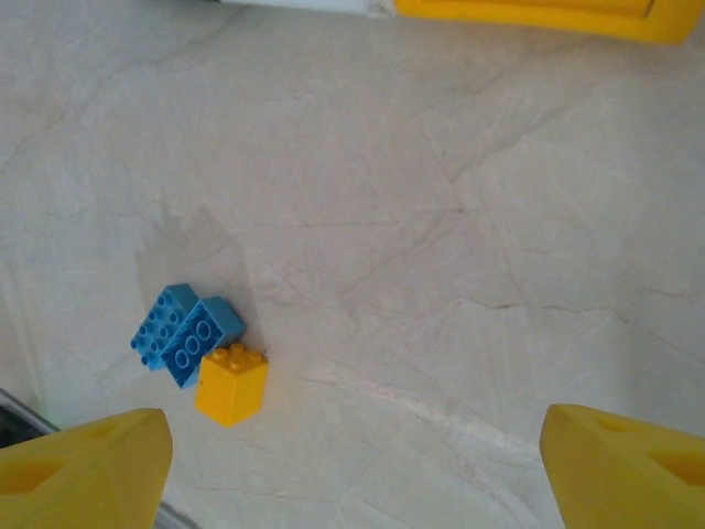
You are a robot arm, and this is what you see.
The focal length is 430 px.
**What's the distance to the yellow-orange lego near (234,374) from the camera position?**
Depth: 26.9 centimetres.

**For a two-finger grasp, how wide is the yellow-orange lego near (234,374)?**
Looks like 4.3 centimetres.

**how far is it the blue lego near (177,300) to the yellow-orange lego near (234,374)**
It comes to 7.6 centimetres.

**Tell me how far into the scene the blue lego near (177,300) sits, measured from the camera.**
Approximately 30.7 centimetres.

